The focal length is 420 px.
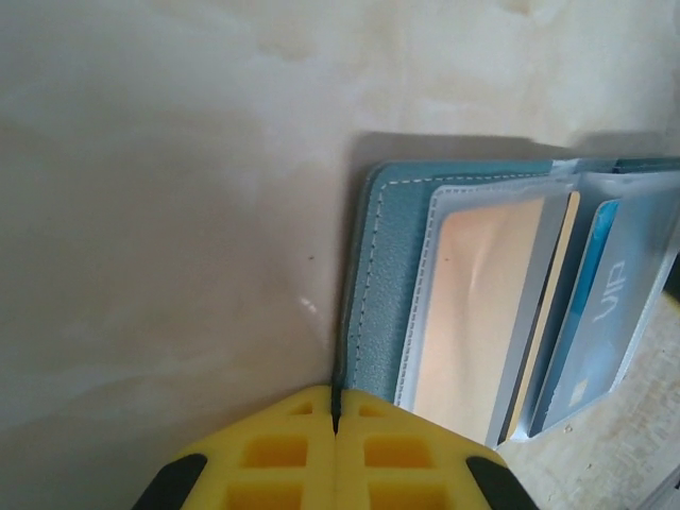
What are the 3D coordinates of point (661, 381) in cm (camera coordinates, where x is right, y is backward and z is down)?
(23.5, -29.6, 8.8)

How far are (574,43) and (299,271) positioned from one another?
9.0 centimetres

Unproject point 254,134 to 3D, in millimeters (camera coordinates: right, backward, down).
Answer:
(-12, -65, -19)

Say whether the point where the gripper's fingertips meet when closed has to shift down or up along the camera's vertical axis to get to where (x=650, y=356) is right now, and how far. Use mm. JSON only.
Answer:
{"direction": "down", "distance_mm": 26}

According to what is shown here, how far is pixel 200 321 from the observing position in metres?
0.071

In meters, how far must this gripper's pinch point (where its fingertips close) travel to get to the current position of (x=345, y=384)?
0.008

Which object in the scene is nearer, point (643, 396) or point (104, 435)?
point (104, 435)

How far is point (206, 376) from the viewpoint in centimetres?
7.5

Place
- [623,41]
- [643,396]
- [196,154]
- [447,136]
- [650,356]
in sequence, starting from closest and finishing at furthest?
[196,154] → [447,136] → [623,41] → [650,356] → [643,396]

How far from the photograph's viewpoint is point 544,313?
12.1 cm

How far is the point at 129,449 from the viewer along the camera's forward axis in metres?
0.071

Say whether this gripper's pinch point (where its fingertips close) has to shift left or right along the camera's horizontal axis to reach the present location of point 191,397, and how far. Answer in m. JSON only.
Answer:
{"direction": "left", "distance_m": 0.026}

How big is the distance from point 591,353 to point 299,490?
130mm

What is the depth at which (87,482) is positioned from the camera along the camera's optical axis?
2.72 inches

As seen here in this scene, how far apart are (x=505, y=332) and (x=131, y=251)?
95 millimetres

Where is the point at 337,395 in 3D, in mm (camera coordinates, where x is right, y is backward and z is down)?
(1, -86, 28)

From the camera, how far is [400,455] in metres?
0.071

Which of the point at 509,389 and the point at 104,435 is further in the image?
the point at 509,389

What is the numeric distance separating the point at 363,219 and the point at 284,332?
0.027 m

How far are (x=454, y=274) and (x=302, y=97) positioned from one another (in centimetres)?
5.1

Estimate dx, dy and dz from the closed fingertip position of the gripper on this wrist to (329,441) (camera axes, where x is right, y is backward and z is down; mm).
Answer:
(-1, 26, -4)

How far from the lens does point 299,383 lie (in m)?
0.089

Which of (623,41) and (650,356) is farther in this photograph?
(650,356)

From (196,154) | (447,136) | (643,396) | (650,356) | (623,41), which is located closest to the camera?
(196,154)

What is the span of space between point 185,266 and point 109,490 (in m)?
0.042

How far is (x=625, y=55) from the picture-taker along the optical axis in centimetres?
11.9

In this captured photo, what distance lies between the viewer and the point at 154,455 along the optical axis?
7.5 cm
